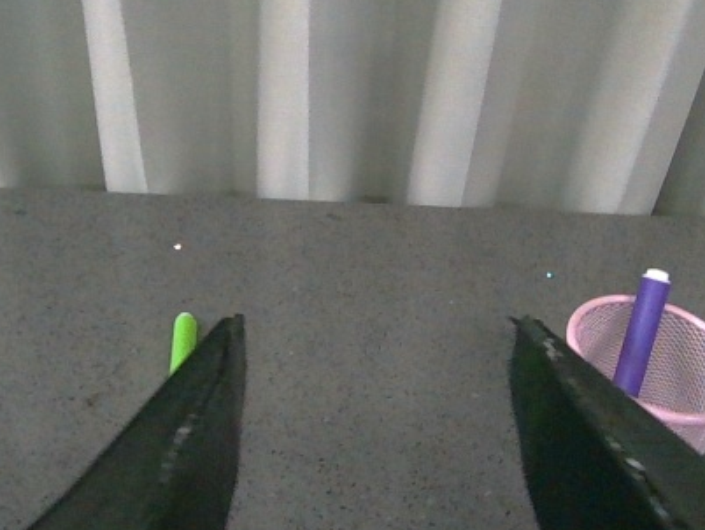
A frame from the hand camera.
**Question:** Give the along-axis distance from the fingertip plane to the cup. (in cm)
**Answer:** 22.0 cm

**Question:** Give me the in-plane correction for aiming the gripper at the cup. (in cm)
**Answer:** 20.4 cm to the right, 21.9 cm down

